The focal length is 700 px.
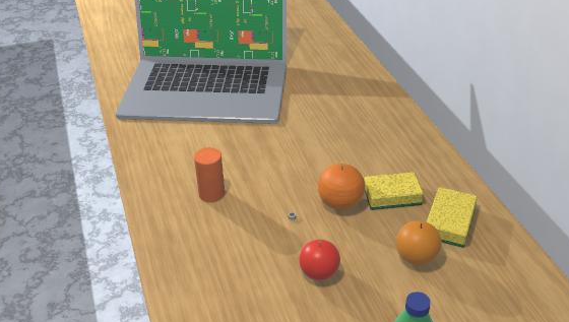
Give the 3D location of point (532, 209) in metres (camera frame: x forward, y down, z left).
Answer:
(1.381, 0.098, -0.499)

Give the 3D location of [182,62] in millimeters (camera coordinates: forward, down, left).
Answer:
(1619, -227, 235)

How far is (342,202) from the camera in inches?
46.92

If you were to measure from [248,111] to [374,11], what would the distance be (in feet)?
2.117

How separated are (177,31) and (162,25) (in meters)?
0.036

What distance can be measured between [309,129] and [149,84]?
379mm

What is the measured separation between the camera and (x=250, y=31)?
5.189 feet

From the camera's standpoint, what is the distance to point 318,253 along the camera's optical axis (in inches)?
42.23

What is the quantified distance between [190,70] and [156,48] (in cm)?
10.1

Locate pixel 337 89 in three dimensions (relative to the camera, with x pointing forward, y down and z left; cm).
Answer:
(153.9, -15.7, -11.8)

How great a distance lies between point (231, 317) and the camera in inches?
41.53

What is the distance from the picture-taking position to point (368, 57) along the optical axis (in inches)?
64.87

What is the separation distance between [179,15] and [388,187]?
661 millimetres

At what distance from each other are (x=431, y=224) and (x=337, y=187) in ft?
0.564

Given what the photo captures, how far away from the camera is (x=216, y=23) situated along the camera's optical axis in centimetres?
158.0

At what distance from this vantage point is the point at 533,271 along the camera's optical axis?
1108mm

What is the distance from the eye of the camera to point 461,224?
3.785 feet

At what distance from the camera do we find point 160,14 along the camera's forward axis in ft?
5.189
